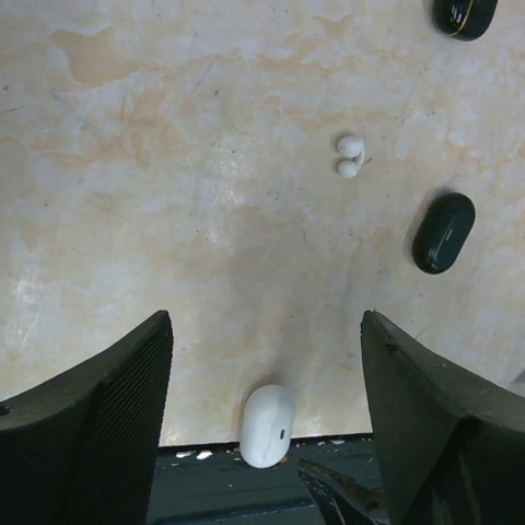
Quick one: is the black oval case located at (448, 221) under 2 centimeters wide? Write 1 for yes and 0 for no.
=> 0
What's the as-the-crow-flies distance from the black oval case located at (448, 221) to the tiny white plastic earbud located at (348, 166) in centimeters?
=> 9.8 centimeters
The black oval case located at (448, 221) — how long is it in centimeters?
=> 6.6 centimeters
